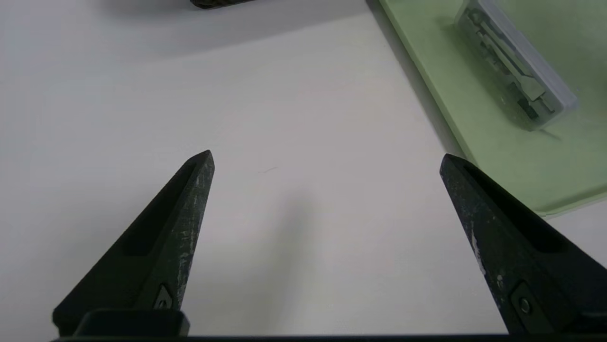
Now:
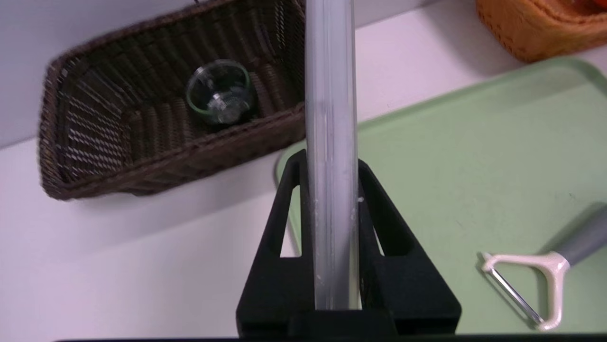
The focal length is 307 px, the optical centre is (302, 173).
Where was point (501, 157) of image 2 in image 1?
out of view
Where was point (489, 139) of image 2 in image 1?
out of view
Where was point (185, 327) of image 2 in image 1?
[268, 142]
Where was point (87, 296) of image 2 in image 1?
[121, 112]
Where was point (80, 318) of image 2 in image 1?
[114, 135]
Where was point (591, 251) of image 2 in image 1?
out of view
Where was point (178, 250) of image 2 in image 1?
[246, 64]
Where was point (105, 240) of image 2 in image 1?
[137, 52]
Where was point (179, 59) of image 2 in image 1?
out of view
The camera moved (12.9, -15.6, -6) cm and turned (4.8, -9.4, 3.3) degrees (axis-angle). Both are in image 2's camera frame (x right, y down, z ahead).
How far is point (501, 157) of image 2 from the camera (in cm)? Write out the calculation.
In image 1: out of view, so can't triangulate
Depth ~ 32.0 cm
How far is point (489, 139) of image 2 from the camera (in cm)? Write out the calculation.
In image 1: out of view, so can't triangulate
Depth ~ 33.2 cm
